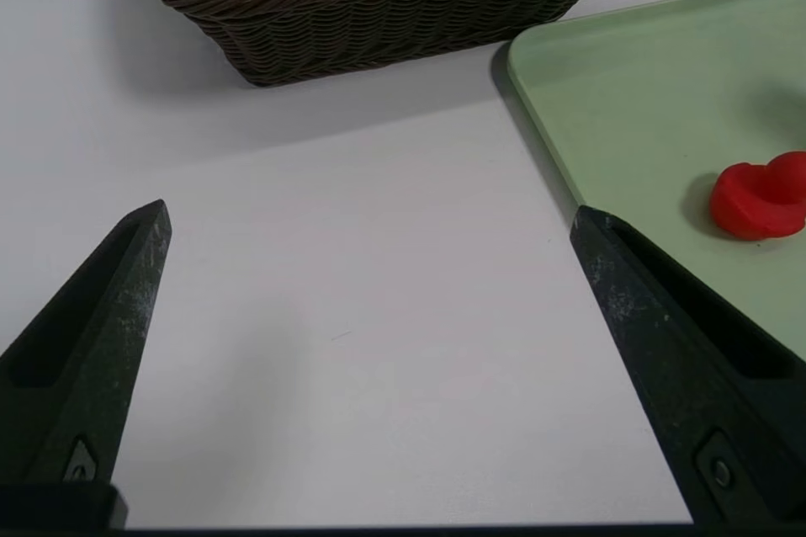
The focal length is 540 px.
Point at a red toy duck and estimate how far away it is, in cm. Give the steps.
Location: (763, 193)
Opposite edges: (764, 165), (780, 237)
Size in the image = √((780 - 764)² + (237 - 165)²) = 74 px
True size ≈ 3.8 cm
Distance = focal length × true size / size in the image = 540 × 3.8 / 74 = 27.7 cm
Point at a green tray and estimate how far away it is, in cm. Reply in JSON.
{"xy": [681, 87], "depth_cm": 34.8}
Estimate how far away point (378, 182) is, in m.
0.325
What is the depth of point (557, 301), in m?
0.284
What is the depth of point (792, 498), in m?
0.064
